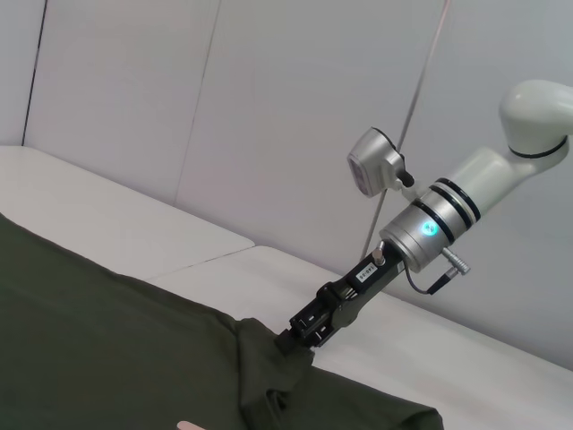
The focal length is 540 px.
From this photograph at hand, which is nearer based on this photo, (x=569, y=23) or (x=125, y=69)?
(x=569, y=23)

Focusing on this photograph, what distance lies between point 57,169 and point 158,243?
347 mm

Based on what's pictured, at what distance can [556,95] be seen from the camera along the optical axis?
19.40 inches

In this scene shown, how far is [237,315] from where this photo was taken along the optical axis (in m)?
0.642

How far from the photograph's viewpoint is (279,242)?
0.940 m

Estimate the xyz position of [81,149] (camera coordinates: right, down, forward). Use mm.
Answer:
(-387, -136, 1074)

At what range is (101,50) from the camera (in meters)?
1.022

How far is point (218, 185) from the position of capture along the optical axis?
38.27 inches

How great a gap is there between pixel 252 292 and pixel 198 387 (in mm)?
257

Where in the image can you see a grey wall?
(269,107)

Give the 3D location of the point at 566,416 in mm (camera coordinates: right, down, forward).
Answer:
(327, 226, 629)

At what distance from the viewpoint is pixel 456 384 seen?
0.630m

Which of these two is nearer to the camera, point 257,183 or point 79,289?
point 79,289

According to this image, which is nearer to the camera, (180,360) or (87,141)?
(180,360)

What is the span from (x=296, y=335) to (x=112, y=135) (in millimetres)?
658

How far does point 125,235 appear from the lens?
2.619ft

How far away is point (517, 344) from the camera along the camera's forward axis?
814 mm

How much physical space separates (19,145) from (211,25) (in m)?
0.483
